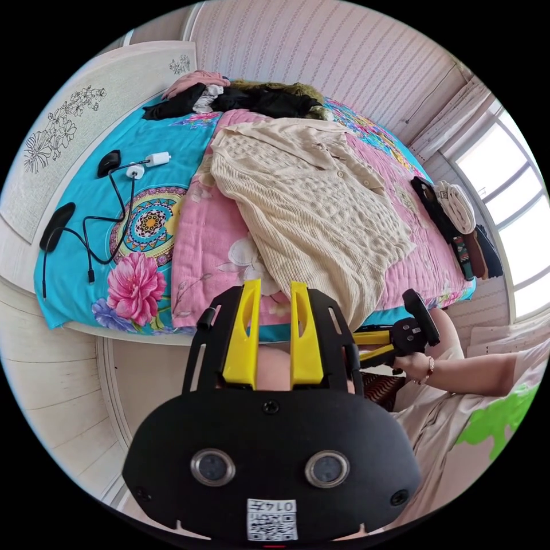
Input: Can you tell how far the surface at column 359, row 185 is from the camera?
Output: about 414 mm
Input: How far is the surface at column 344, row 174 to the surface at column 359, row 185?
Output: about 64 mm
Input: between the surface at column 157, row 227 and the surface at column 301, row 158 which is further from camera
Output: the surface at column 301, row 158
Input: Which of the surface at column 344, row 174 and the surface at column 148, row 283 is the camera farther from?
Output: the surface at column 344, row 174
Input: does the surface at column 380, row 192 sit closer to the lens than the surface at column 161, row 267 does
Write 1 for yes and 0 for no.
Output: 0
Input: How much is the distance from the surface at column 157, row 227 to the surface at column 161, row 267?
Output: about 83 mm
